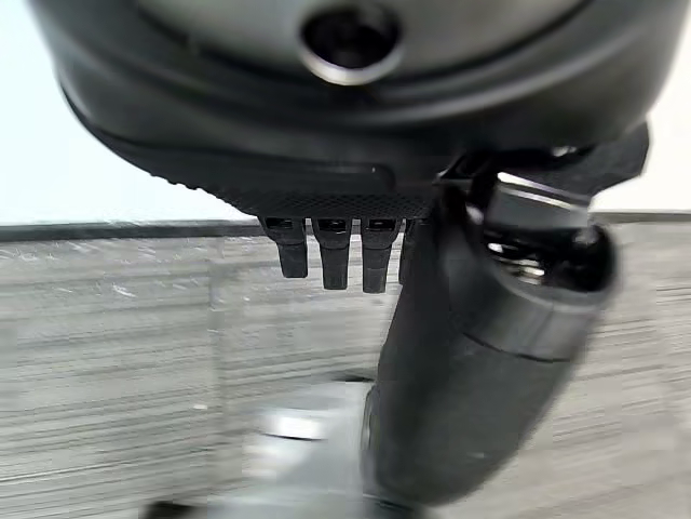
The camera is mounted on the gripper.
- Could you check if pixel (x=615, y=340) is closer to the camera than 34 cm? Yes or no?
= no
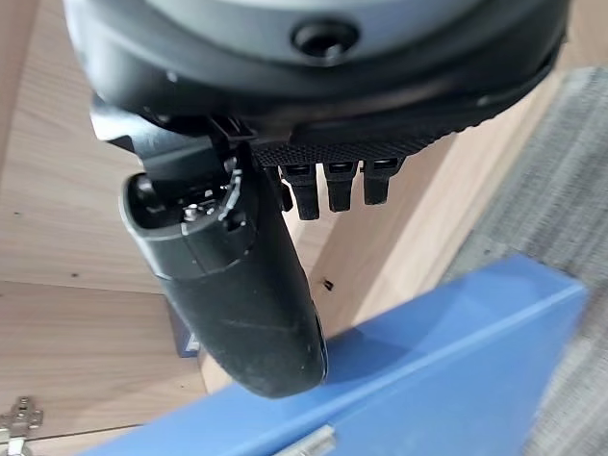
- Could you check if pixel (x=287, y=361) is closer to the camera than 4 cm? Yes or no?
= no
